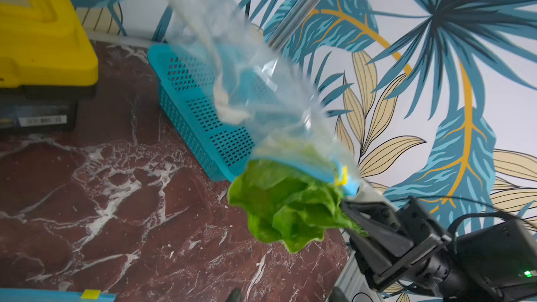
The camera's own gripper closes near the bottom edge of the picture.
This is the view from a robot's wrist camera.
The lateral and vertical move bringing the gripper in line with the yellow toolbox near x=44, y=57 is 23.0 centimetres to the left and 9.6 centimetres up.
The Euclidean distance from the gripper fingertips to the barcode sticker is 38.0 centimetres.
